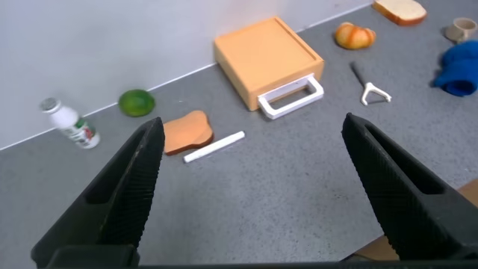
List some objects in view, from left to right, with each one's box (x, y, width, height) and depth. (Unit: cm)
- white bottle: [40, 98, 60, 51], 49.0 cm
- brown toy bread slice: [164, 111, 50, 44], 54.8 cm
- white marker: [184, 132, 61, 31], 53.6 cm
- orange box with handle: [214, 17, 110, 94], 58.2 cm
- white and black peeler: [350, 61, 41, 44], 62.0 cm
- blue cloth: [434, 41, 44, 55], 53.3 cm
- beige mug: [445, 18, 33, 25], 62.6 cm

